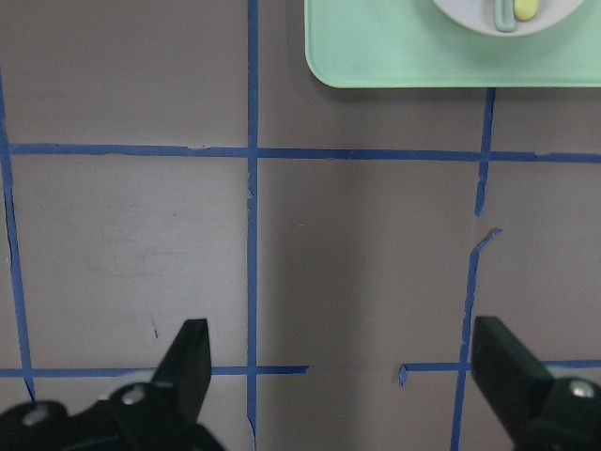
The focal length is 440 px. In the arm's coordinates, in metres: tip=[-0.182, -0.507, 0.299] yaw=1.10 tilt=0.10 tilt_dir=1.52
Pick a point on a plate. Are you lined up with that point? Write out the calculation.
Plate: pixel (474, 14)
Where the gripper would land: (300, 213)
Gap right in the picture: about 0.167 m
Gap up in the picture: about 0.189 m
Picture right, in the arm's axes = (cos(yaw), sin(yaw)) = (cos(1.10), sin(1.10)) = (0.454, 0.891)
Picture up, in the arm's axes = (-sin(yaw), cos(yaw)) = (-0.891, 0.454)
Move = gap right * picture right + gap up * picture up = 0.167 * (0.454, 0.891) + 0.189 * (-0.891, 0.454) = (-0.093, 0.235) m
Target = tip + move = (-0.182, -0.507) + (-0.093, 0.235) = (-0.275, -0.272) m
Distance to move = sqrt((-0.093)^2 + 0.235^2) = 0.253 m
Lined up (within 0.02 m)? 0.253 >= 0.02, so no
